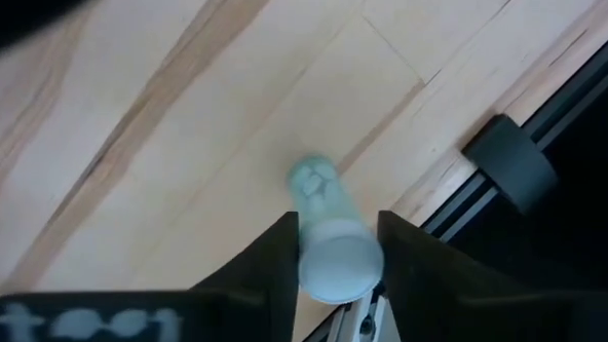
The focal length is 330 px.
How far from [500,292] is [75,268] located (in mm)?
181

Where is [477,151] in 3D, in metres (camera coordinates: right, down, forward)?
(0.087, -0.010, 0.164)

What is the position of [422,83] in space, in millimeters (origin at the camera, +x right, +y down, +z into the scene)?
(54, -40, 149)

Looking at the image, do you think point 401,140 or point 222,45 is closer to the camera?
point 222,45

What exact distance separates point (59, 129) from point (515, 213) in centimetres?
22.9

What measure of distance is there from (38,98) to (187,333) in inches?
5.31

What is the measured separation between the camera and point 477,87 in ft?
0.51

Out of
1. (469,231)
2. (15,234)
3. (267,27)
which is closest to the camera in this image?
(267,27)

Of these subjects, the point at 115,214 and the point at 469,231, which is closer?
the point at 115,214

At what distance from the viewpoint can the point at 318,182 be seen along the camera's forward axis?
0.443ft

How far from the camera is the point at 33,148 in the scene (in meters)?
0.14

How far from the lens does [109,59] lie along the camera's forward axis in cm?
12.6

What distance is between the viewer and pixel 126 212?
154 mm

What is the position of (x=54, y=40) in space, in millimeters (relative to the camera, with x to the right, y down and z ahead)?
(-89, -47, 121)

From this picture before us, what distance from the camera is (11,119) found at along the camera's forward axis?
0.425ft

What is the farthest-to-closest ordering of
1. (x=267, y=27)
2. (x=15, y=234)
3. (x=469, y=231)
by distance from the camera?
(x=469, y=231) → (x=15, y=234) → (x=267, y=27)

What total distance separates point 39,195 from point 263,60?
11.2 cm

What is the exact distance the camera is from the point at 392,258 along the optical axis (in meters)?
0.09

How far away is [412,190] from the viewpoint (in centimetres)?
17.3

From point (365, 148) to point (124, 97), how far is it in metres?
0.10

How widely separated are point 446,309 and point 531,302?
24mm

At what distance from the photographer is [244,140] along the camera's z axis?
14.8 centimetres

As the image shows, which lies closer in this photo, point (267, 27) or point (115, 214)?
point (267, 27)
